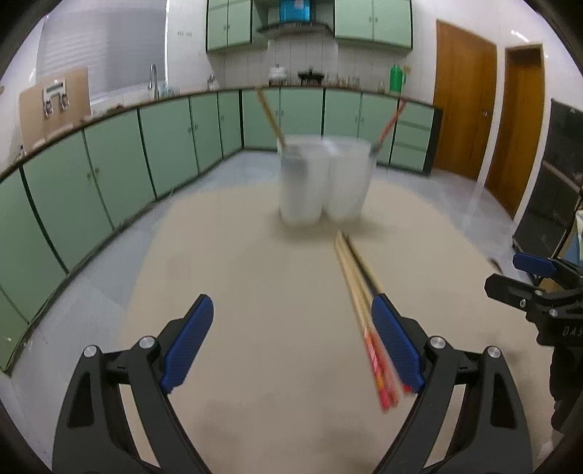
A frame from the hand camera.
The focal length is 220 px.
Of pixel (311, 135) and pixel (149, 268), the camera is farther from pixel (311, 135).
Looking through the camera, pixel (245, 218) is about thirty-seven centimetres away.
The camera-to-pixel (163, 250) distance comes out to thirty centimetres.
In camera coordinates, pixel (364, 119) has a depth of one hundred eighty-eight centimetres.
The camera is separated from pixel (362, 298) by twenty-four centimetres.
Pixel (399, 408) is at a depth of fourteen centimetres.
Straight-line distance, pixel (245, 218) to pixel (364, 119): two hundred four centimetres.
